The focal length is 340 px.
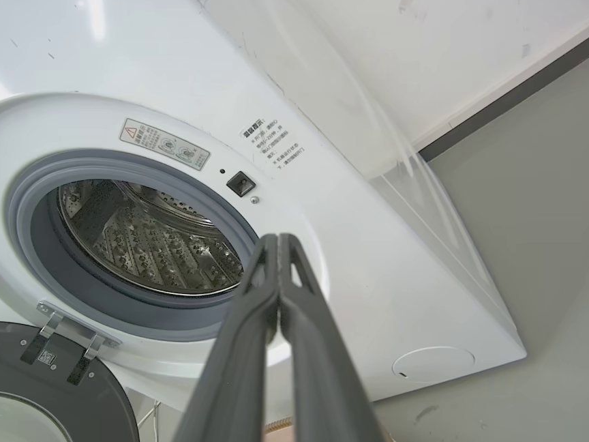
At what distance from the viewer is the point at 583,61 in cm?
76.0

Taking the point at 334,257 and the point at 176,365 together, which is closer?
the point at 334,257

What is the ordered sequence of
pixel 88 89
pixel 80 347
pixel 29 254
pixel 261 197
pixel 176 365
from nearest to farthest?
1. pixel 88 89
2. pixel 261 197
3. pixel 29 254
4. pixel 80 347
5. pixel 176 365

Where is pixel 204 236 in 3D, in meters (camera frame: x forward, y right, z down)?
(0.877, -0.238, 0.039)

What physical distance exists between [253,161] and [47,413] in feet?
1.634

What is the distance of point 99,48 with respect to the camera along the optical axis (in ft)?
0.800

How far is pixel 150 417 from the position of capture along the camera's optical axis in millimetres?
1182

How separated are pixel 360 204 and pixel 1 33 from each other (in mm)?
327

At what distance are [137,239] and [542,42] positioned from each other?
100.4cm

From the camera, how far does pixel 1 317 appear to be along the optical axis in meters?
0.499

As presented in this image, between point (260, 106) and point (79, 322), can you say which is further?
point (79, 322)

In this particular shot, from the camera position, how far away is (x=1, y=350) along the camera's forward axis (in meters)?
0.441

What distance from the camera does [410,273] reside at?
379 mm

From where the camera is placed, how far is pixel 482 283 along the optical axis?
50.9 centimetres

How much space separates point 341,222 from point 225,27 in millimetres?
196

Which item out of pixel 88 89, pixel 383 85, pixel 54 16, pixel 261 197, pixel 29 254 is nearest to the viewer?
pixel 54 16

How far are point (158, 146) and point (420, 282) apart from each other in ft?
1.030

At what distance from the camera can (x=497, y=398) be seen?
49.4 centimetres

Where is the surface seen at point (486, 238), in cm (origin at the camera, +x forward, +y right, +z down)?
(68.4, 37.8, 3.4)

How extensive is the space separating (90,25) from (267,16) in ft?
0.647

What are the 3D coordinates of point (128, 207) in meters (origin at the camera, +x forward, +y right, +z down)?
(0.793, -0.404, -0.035)

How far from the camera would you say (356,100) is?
0.530m

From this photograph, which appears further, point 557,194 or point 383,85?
point 383,85
